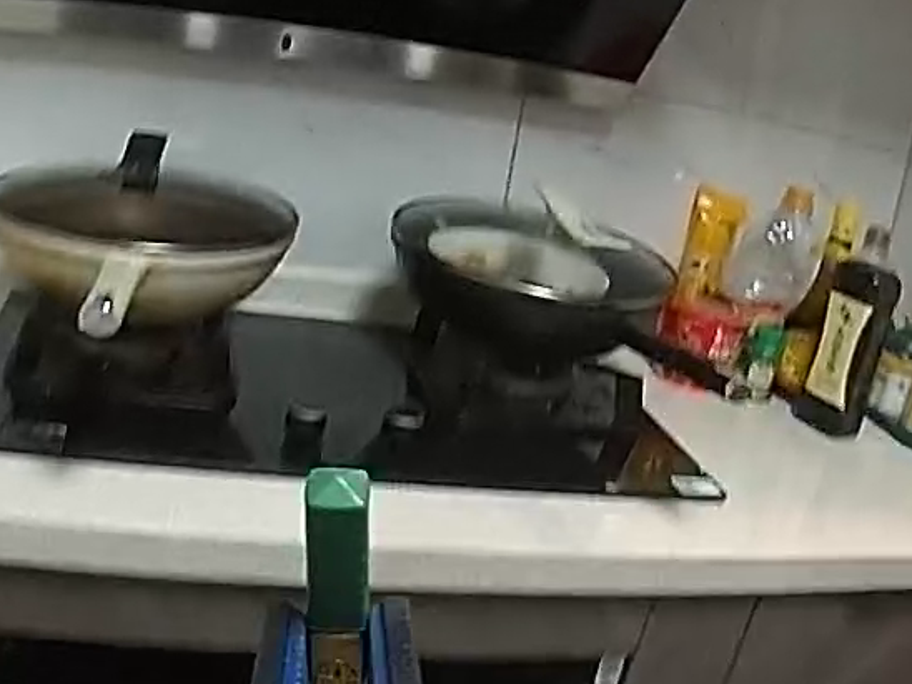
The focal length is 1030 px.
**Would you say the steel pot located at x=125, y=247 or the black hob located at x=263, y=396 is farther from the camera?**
the black hob

